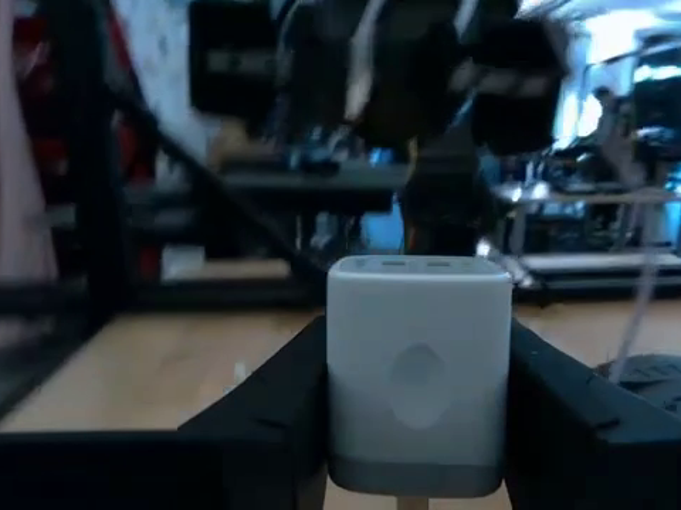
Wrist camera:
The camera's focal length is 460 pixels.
In this photo, does the point at (298, 425) lie less than 4 inches from the point the shot was taken from? True or false? True.
Please determine whether the point at (267, 323) is closer to the camera than the point at (660, 55). True or false? True.
How far away from the viewer does the point at (463, 81) sit? Round it. Tell me briefly. The point at (463, 81) is at a depth of 9 inches.
Guess how far the point at (10, 139) is from the lens. Round it. Tell me briefly. Measured from the camera, the point at (10, 139) is 70 inches away.
So how far away from us is the point at (582, 388) in this picture? Round it. Tell me briefly. The point at (582, 388) lies at roughly 3 inches from the camera.
